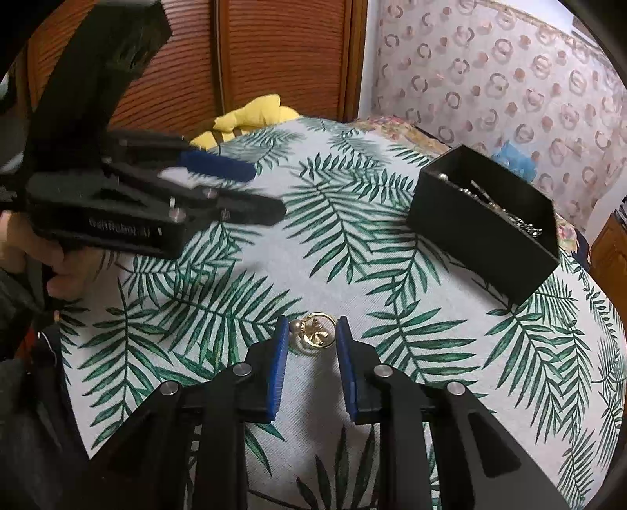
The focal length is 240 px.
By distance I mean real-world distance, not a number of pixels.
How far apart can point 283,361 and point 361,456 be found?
0.066 meters

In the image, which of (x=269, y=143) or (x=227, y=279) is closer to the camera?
(x=227, y=279)

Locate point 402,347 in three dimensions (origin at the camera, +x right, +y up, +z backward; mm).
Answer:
(53, -49, -131)

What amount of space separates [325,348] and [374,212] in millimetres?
133

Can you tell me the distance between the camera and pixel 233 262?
0.171m

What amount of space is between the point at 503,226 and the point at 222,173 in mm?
209

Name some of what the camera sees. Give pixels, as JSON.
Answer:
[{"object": "gold ring", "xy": [318, 332]}]

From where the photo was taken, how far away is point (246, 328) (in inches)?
5.46

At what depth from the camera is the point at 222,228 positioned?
7.67 inches

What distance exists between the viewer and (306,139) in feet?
1.054

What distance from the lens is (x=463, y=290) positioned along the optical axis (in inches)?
6.13

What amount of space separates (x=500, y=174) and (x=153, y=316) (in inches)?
13.76

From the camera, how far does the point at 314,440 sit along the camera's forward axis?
3.86 inches

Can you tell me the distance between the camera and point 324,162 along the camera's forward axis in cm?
27.1

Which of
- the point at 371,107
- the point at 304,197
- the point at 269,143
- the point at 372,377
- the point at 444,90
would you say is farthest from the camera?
the point at 371,107

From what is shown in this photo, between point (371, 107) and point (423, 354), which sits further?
point (371, 107)

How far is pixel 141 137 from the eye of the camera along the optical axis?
0.119m

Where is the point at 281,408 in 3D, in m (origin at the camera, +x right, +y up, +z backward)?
(-0.016, -0.074, -0.109)
